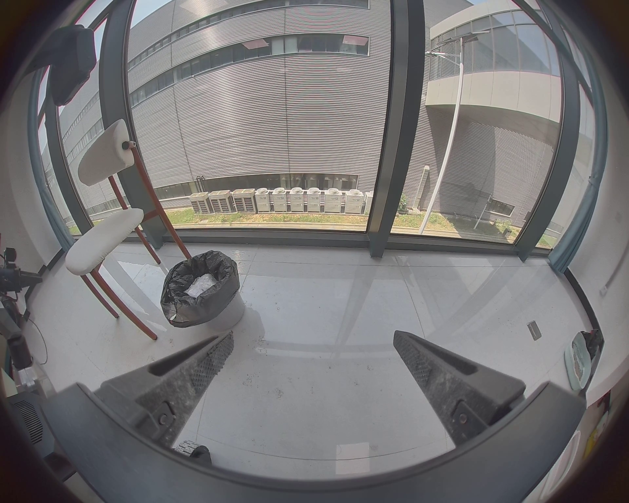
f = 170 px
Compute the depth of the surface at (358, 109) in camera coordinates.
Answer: 59.0 centimetres
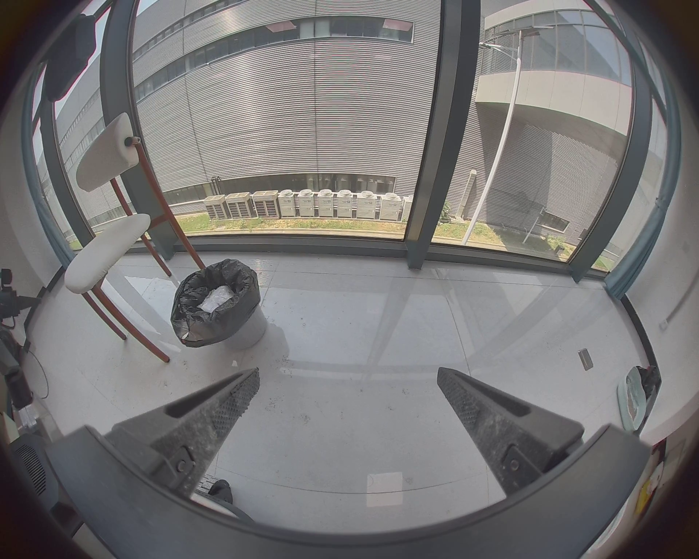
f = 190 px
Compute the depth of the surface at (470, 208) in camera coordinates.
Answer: 81.5 centimetres
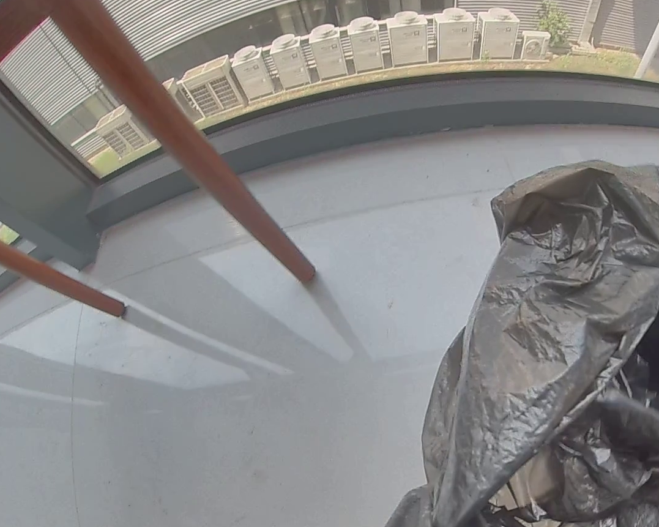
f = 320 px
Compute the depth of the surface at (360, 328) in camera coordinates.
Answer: 37.9 centimetres
